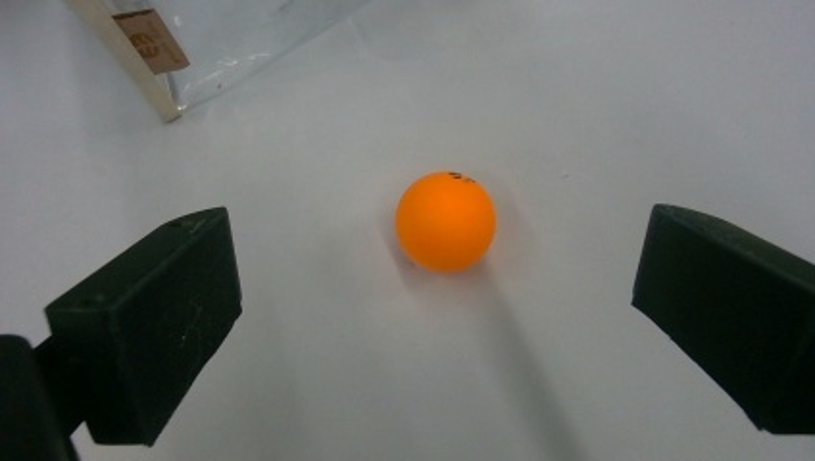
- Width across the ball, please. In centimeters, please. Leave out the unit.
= 3.9
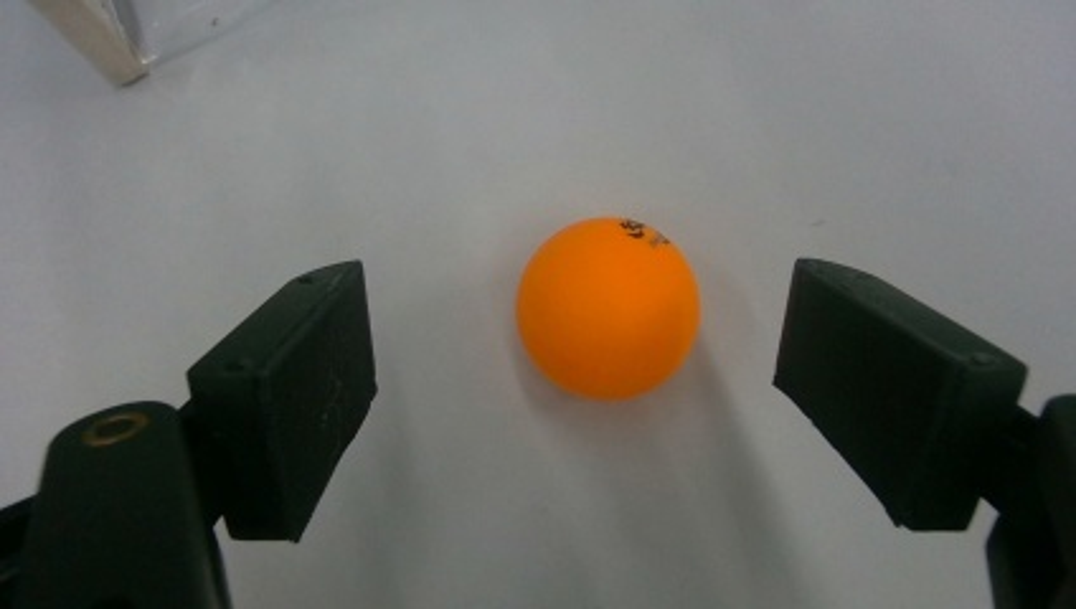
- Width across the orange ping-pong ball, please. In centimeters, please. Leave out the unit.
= 3.8
